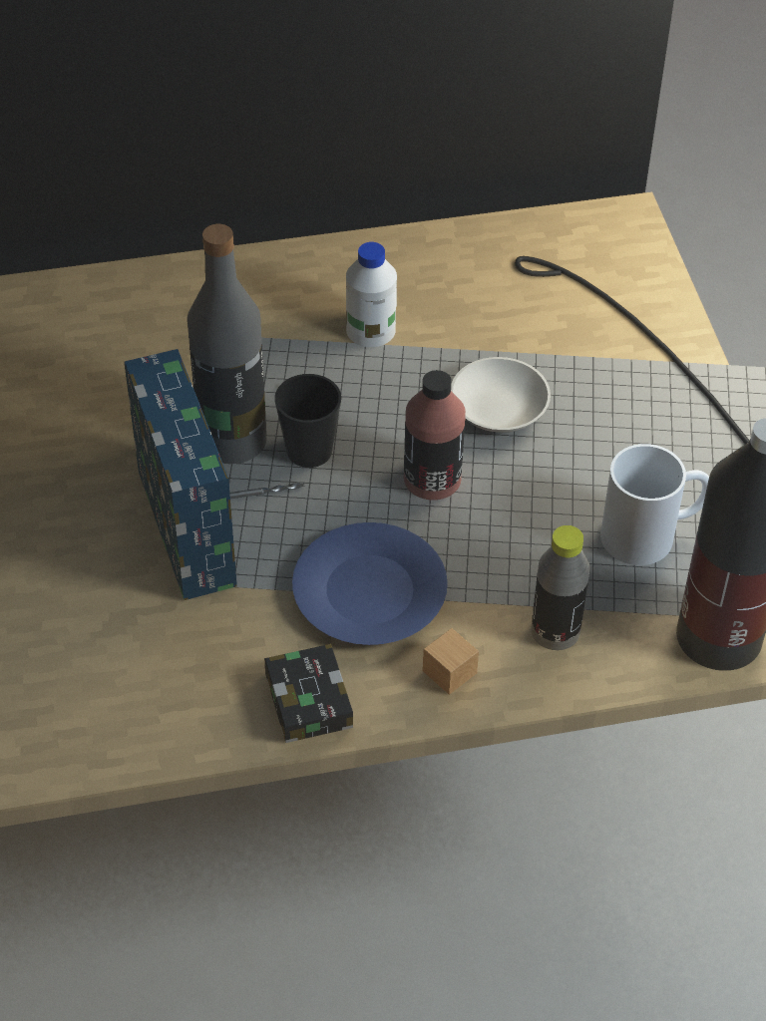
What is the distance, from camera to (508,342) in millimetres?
2231

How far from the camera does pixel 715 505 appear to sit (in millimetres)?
1772

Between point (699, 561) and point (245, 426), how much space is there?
1.713 ft

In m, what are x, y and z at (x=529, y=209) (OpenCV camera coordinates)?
(0.181, -0.373, 2.381)

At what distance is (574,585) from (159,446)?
429mm

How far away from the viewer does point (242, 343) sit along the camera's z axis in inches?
77.58

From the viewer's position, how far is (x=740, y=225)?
3.303 m

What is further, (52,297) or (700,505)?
(52,297)

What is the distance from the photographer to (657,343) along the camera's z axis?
222.5 cm

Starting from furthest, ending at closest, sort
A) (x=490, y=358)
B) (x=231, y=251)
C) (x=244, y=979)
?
1. (x=244, y=979)
2. (x=490, y=358)
3. (x=231, y=251)

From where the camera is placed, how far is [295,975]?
239.2 cm

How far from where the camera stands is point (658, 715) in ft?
6.324

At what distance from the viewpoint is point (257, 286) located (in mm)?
2286

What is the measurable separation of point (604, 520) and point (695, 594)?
0.559 ft

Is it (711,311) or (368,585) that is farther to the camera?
(711,311)

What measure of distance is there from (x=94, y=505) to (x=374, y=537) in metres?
0.307

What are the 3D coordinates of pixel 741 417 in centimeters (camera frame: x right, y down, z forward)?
(40.3, -10.5, 215.8)
